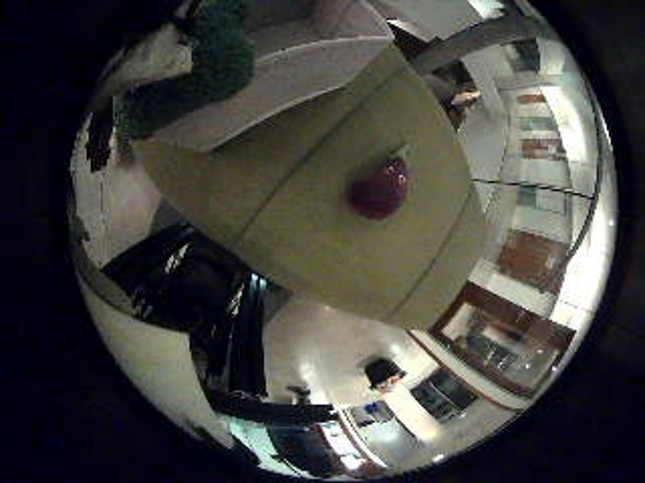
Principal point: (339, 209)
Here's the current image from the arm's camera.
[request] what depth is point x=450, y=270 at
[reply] 59.1 centimeters
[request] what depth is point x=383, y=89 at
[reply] 31.8 centimeters
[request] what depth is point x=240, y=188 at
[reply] 24.9 centimeters
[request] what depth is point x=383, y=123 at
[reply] 33.4 centimeters
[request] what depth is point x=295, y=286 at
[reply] 32.3 centimeters
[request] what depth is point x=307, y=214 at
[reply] 30.5 centimeters
